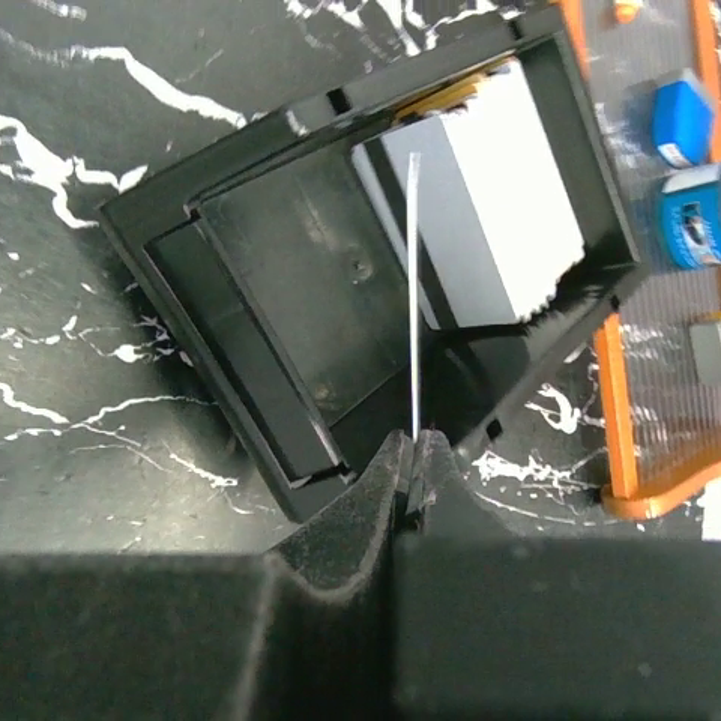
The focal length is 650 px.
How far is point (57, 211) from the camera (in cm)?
20.2
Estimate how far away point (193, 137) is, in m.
0.23
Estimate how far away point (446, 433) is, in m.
0.22
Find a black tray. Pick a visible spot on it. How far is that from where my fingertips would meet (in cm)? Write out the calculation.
Where the fingertips would meet: pixel (414, 444), depth ≈ 14.9 cm
Black tray: pixel (250, 241), depth ≈ 24.4 cm
Forward = object depth - fingertip depth = 24.4 - 14.9 = 9.5 cm
Right of the fingertips ≈ -6.7 cm
Down from the fingertips ≈ -6.5 cm
Straight-line distance = √(forward² + right² + down²) = √(9.5² + (-6.7)² + (-6.5)²) = 13.3 cm
